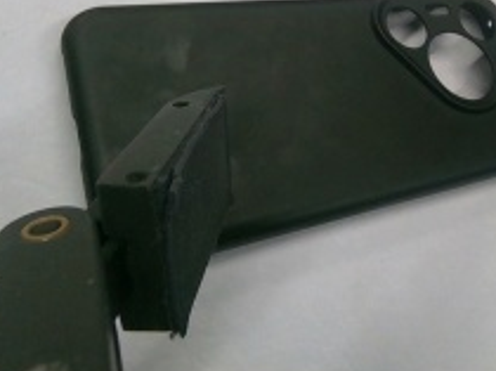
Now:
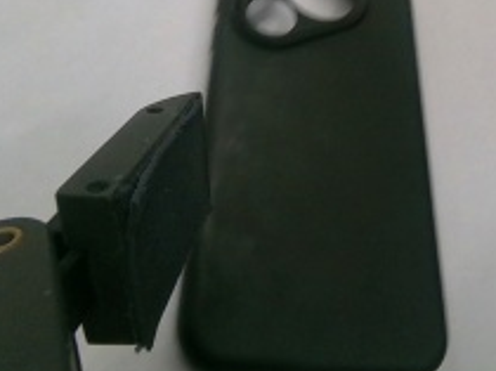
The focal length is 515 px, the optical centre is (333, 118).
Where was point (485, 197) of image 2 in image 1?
out of view
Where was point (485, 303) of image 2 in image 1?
out of view
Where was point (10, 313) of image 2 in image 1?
on the gripper
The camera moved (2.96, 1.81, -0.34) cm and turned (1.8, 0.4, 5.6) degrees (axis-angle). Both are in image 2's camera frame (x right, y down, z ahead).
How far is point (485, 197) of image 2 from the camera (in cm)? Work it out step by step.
Match in image 1: out of view, so can't triangulate
Depth by eye ~ 19.1 cm
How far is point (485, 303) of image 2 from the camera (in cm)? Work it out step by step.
Match in image 1: out of view, so can't triangulate
Depth by eye ~ 17.1 cm
